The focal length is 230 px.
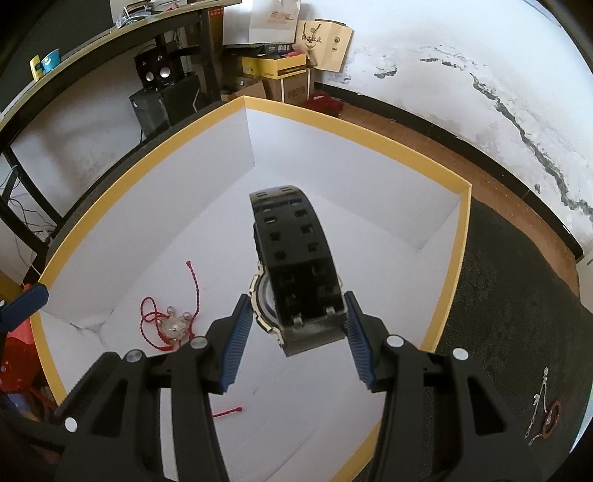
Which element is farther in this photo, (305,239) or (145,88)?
(145,88)

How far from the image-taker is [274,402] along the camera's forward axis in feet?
0.501

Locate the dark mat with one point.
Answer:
(519, 315)

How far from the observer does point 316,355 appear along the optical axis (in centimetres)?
17.4

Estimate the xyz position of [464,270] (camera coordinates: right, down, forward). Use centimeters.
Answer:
(19.8, 3.3, 21.6)

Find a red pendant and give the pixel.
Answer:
(555, 421)

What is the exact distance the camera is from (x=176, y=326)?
17.6cm

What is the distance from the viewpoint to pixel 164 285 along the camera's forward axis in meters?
0.204

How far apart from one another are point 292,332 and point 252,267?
14.5 cm

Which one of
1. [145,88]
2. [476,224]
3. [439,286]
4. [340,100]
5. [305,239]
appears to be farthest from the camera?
[340,100]

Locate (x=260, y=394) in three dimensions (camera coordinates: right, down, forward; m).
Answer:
(-0.031, 0.125, 0.156)

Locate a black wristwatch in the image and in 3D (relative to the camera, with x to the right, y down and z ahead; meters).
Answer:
(293, 260), at (-0.002, 0.006, 0.084)

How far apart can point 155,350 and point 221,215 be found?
164 millimetres

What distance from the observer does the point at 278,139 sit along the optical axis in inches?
9.07

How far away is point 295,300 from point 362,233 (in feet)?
0.568

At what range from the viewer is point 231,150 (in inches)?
9.47

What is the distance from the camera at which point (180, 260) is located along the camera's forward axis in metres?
0.220

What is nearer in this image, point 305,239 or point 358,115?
point 305,239

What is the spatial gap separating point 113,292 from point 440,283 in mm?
290

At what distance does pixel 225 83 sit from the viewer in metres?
1.033

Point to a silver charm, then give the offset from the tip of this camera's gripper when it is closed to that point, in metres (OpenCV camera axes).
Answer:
[174, 326], offset (-0.113, 0.040, 0.046)
